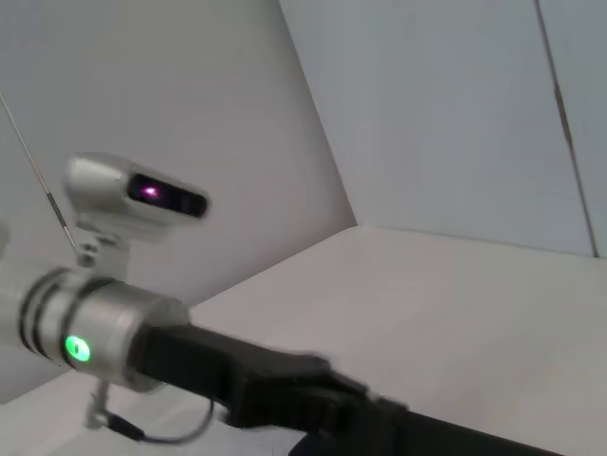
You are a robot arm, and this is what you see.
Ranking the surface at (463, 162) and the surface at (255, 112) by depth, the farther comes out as the surface at (255, 112).
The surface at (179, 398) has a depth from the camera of 53.4 cm.
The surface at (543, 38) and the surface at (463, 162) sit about 17.5 cm from each other.
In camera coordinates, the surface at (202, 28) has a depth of 77.1 cm.
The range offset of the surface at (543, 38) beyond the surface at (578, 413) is 15.1 cm.
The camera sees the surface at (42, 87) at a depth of 68.7 cm.
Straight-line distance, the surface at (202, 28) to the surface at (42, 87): 21.8 cm.
